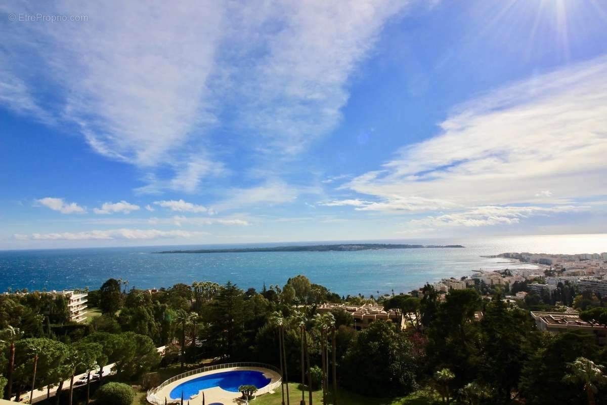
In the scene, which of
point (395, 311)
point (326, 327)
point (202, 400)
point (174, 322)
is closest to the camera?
point (326, 327)

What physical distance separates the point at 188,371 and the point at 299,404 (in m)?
13.7

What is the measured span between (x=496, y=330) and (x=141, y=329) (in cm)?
3913

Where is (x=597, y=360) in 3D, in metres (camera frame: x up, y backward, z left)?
(-9.15, -19.06, -17.08)

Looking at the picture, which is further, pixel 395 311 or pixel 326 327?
pixel 395 311

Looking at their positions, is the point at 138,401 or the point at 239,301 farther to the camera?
the point at 239,301

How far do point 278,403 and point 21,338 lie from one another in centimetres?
2736

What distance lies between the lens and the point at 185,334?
144 feet

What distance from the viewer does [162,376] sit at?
3428cm

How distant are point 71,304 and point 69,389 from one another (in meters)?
46.8

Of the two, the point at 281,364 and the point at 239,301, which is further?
the point at 239,301

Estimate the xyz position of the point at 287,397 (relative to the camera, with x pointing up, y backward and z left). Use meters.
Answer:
(-15.87, -26.70, 1.34)

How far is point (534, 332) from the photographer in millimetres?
25031

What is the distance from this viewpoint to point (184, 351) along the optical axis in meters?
38.6

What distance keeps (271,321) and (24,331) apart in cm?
3121

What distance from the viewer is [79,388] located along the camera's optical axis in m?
27.8

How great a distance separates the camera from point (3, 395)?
2133cm

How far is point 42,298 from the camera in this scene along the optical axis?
58.4m

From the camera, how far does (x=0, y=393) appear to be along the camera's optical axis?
1902 cm

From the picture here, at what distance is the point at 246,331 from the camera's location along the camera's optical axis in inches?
1553

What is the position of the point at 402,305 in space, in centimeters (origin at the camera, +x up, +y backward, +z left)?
(-1754, -5591, -1685)

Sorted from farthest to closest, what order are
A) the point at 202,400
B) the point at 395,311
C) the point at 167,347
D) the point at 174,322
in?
1. the point at 395,311
2. the point at 174,322
3. the point at 167,347
4. the point at 202,400

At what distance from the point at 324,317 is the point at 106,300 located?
6029 centimetres
